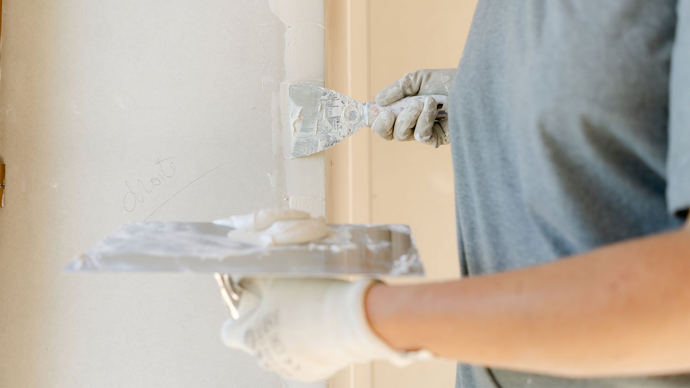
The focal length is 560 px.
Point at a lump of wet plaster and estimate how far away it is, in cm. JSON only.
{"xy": [275, 226], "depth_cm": 49.0}
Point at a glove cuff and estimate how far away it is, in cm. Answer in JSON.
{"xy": [367, 335], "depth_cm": 39.2}
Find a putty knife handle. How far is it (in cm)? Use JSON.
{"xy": [405, 104], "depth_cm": 75.5}
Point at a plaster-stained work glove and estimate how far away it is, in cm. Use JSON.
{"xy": [307, 328], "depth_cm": 42.9}
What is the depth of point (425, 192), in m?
0.912
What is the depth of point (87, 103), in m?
0.762
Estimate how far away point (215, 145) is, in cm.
80.9
